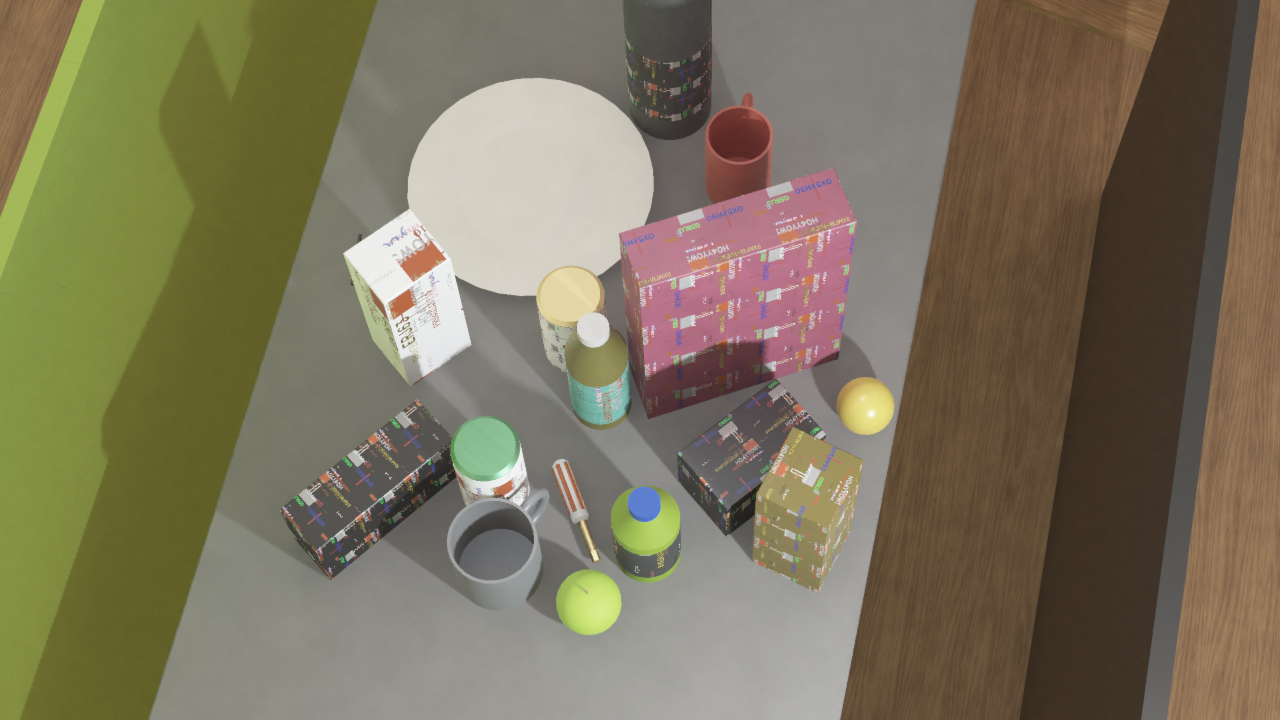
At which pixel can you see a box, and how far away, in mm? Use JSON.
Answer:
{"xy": [737, 291], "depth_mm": 1980}

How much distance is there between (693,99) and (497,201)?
231 mm

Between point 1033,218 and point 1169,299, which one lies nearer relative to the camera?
point 1169,299

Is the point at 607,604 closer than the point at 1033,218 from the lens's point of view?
Yes

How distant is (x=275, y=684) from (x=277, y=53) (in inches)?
32.52

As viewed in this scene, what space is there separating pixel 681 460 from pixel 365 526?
0.309 meters

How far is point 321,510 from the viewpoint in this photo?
81.24 inches

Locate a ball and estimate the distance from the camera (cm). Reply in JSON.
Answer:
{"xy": [865, 405], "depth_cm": 212.5}

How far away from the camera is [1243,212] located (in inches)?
123.05

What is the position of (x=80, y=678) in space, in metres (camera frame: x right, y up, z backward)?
(-0.590, -0.336, -2.303)

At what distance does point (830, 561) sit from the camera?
2.080m

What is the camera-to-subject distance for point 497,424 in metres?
2.055

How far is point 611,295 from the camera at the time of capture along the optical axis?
224.1 centimetres

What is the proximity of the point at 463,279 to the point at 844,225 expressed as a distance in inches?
18.75

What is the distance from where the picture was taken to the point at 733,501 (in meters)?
2.065

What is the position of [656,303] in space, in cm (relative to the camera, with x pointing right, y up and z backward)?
(1.5, 5.0, -194.7)

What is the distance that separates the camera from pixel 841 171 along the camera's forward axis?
90.24 inches

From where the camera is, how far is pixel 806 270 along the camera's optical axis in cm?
198.8
